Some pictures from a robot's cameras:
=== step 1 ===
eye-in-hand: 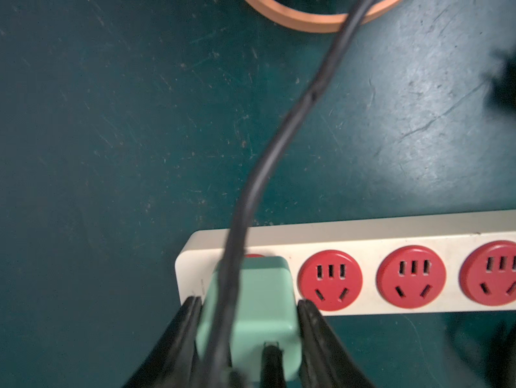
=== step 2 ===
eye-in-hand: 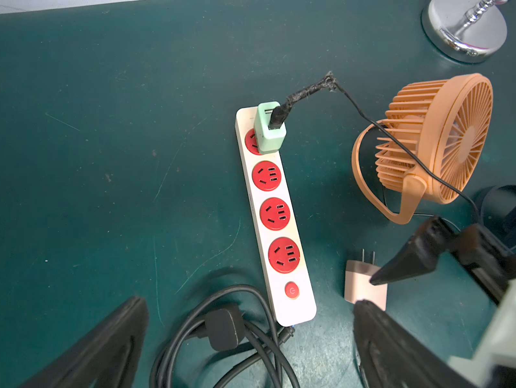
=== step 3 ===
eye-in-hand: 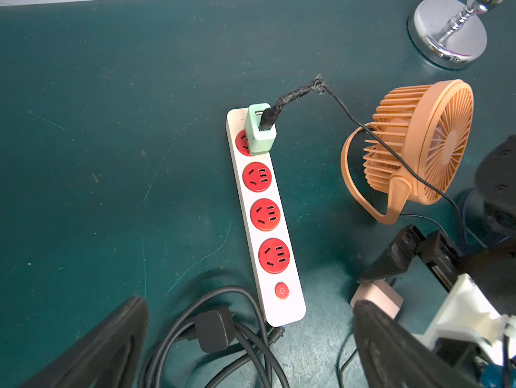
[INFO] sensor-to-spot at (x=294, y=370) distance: 24.8 cm
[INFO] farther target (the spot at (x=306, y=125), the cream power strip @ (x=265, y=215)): The spot at (x=306, y=125)
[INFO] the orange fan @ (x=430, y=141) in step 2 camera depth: 21.2 cm
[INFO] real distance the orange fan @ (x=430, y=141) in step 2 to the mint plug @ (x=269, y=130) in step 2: 15.5 cm
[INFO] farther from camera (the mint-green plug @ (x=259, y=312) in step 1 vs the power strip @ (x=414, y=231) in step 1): The power strip
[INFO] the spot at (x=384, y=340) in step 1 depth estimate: 17.1 cm
